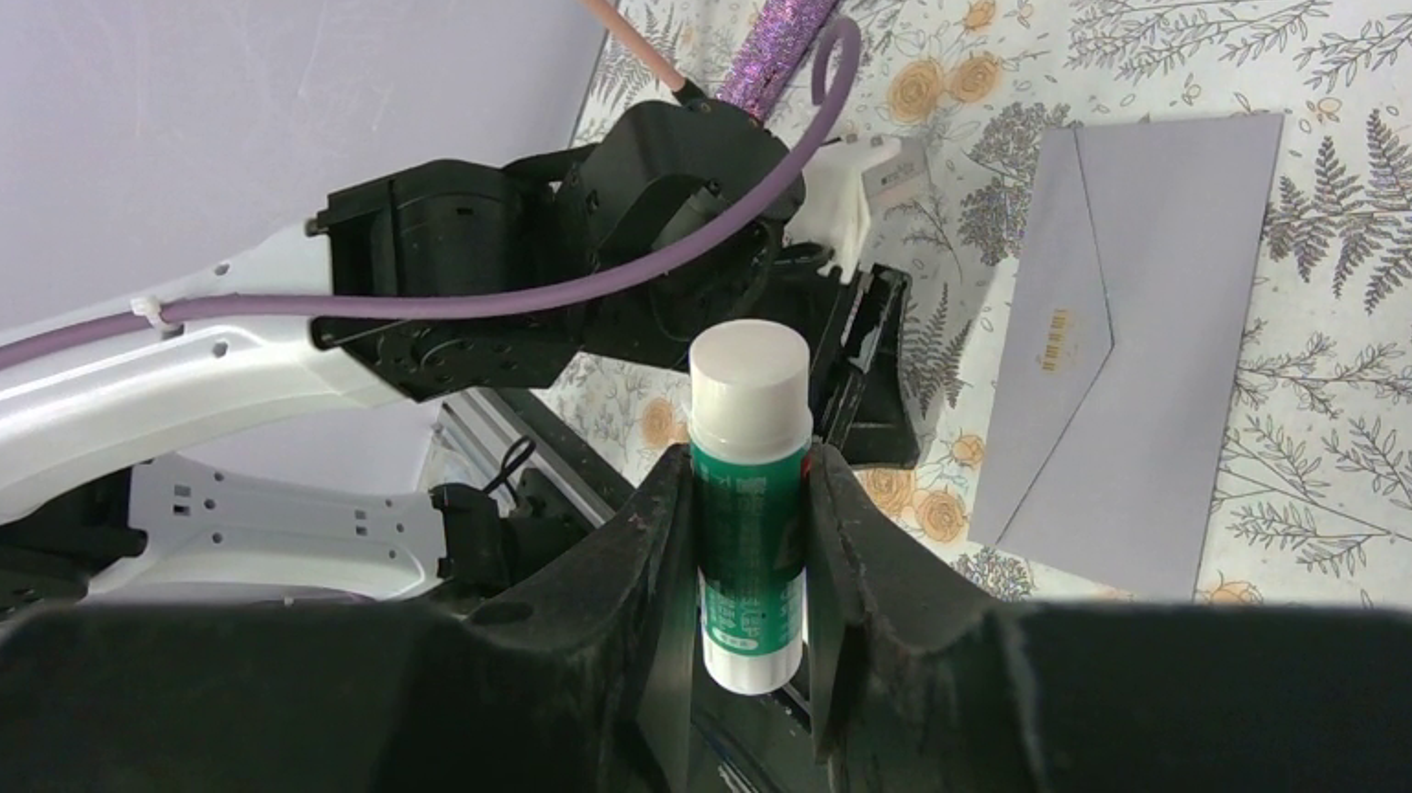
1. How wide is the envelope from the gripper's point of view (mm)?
approx. 108mm
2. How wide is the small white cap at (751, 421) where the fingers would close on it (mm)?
approx. 17mm
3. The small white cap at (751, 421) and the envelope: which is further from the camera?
the envelope
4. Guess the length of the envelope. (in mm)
approx. 219mm
